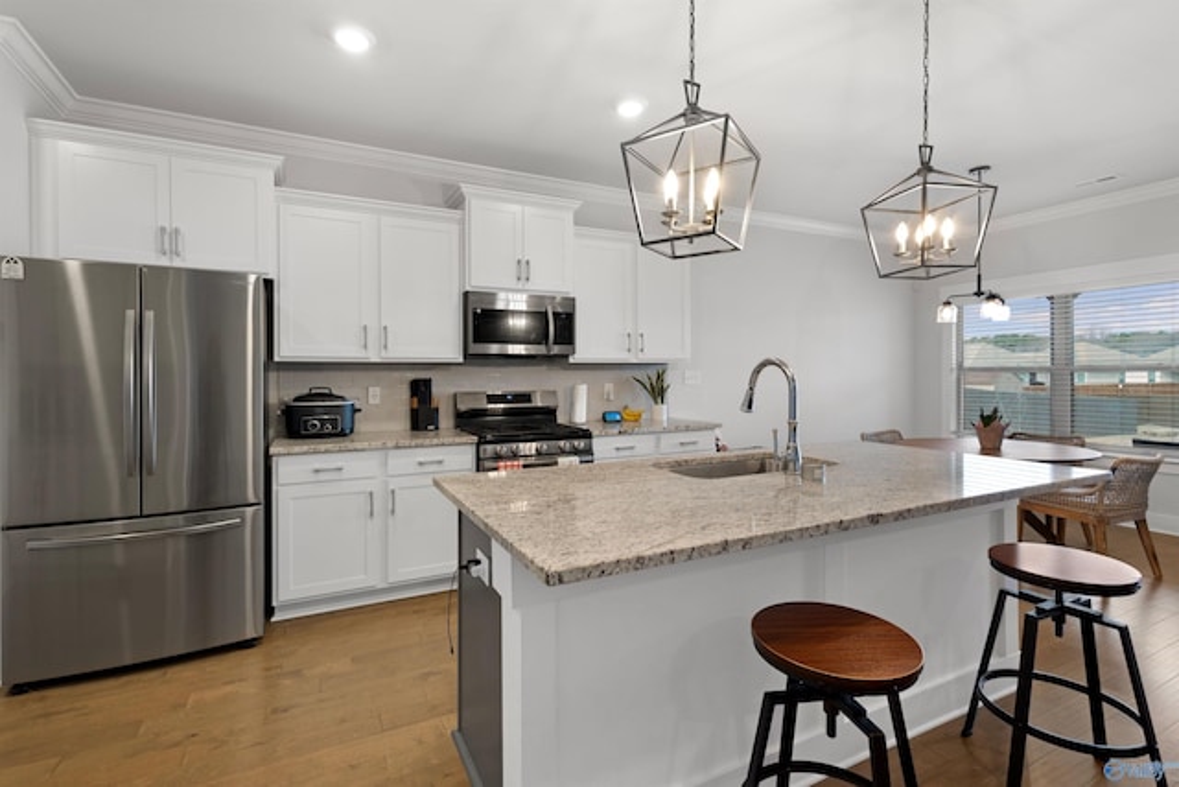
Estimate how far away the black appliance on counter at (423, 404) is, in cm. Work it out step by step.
Endpoints: (423, 377), (424, 431)
Real size ≈ 34.9 cm
Apparent size = √((424 - 423)² + (431 - 377)²) = 54 px
Focal length ≈ 580 px
Depth = focal length · real size / apparent size = 580 · 34.9 / 54 = 374.9 cm
